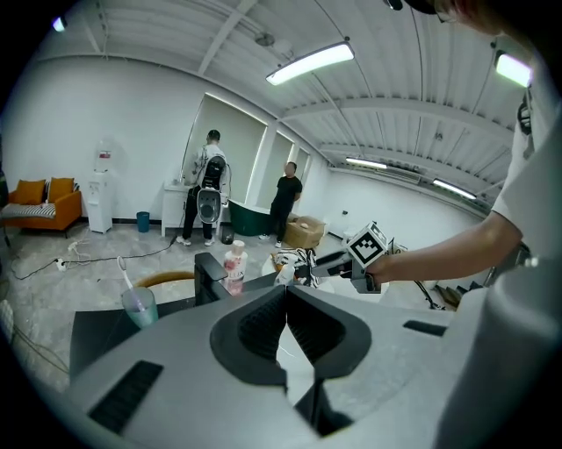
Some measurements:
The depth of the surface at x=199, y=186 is 151.7 cm.
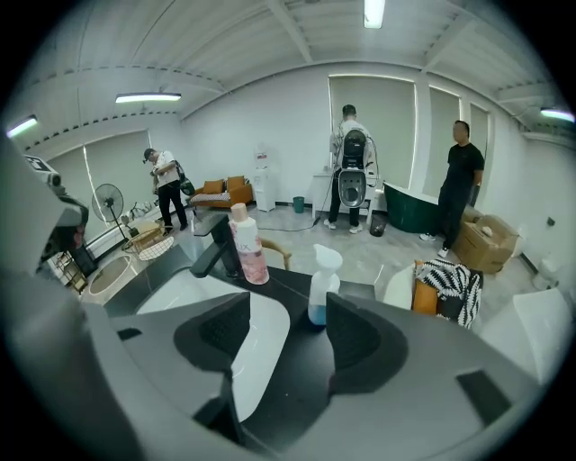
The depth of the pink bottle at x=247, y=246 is 29.2 cm.
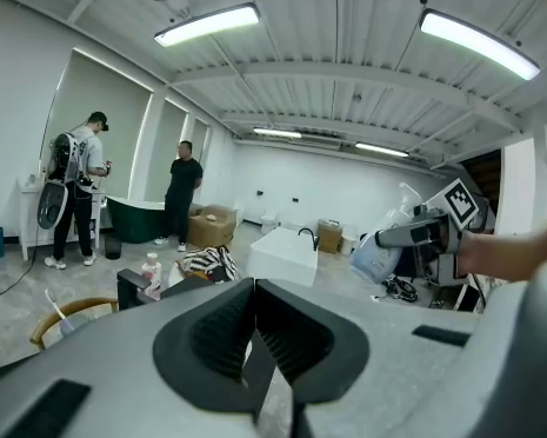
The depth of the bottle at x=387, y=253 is 24.2 cm.
